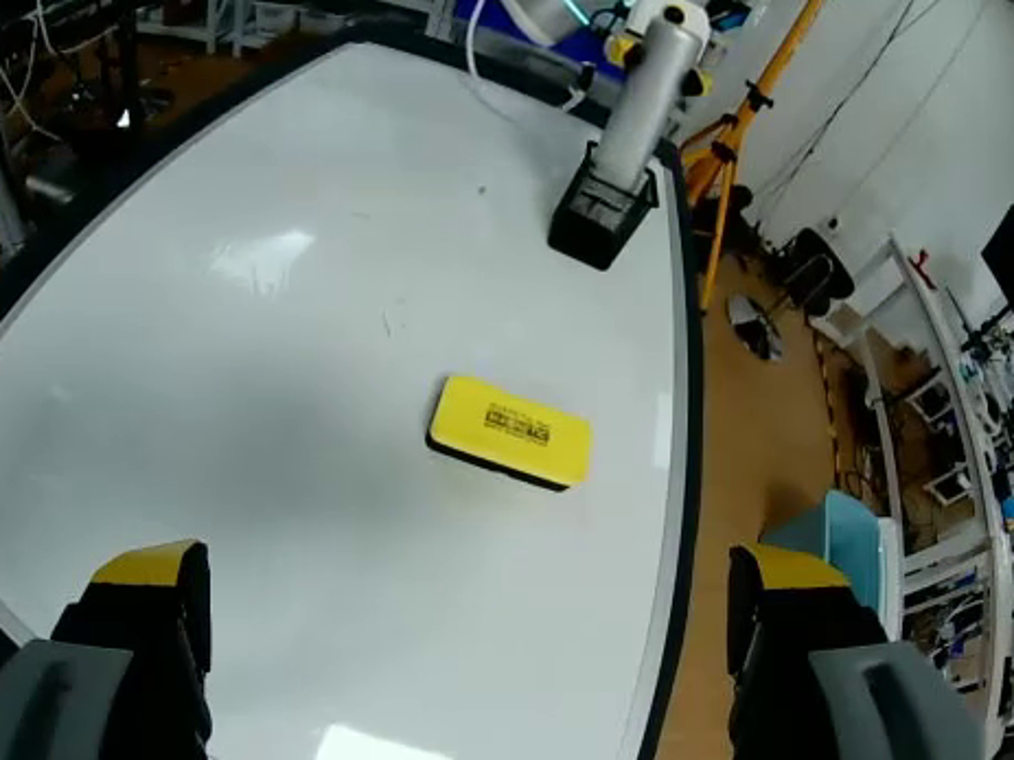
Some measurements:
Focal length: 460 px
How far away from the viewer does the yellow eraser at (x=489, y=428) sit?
Approximately 30.2 cm
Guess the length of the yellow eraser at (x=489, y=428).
Approximately 10.9 cm
